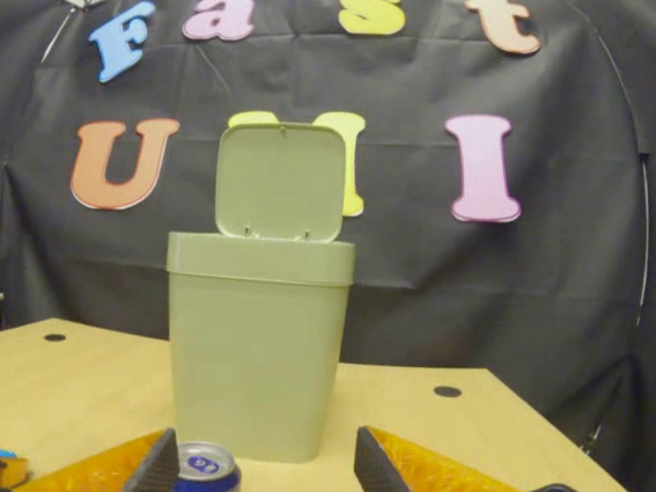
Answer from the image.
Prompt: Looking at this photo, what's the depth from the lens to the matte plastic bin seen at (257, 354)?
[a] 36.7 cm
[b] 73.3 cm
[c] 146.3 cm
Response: [a] 36.7 cm

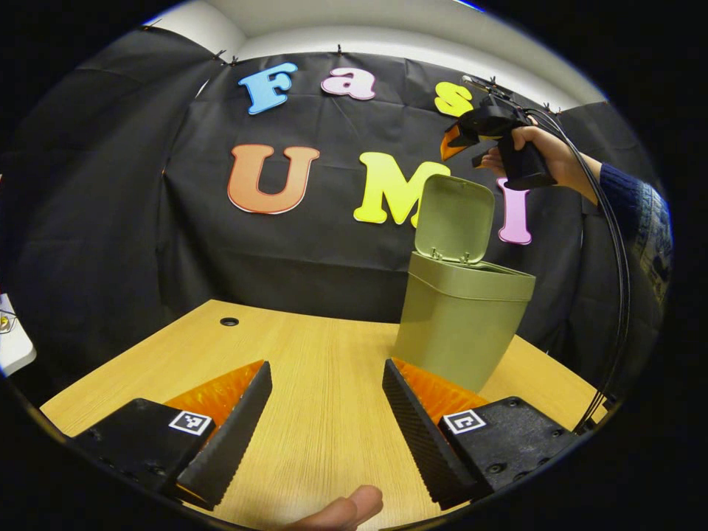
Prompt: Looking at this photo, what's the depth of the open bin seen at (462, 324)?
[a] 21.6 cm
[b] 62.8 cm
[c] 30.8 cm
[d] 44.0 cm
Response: [c] 30.8 cm

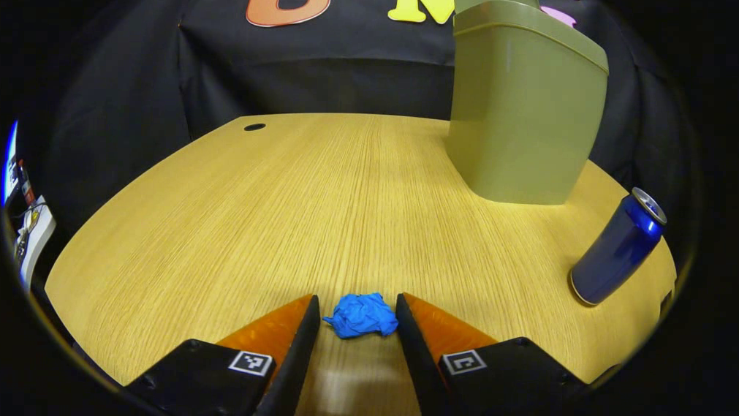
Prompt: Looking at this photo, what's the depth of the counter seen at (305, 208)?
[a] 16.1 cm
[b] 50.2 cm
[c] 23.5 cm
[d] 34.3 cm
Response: [c] 23.5 cm

